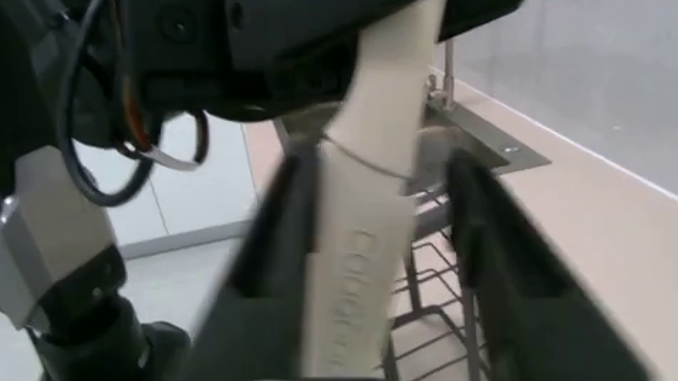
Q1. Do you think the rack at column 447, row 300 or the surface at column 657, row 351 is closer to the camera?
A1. the surface at column 657, row 351

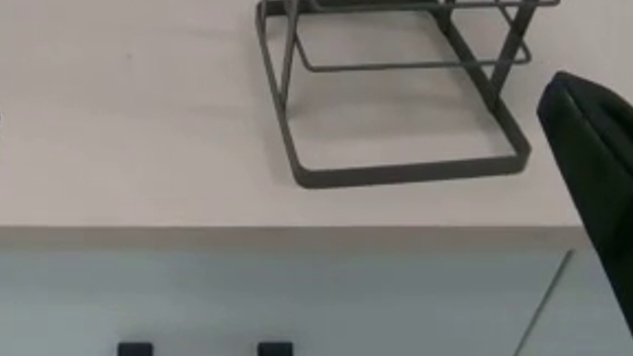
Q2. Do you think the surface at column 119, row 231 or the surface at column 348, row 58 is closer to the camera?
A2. the surface at column 119, row 231

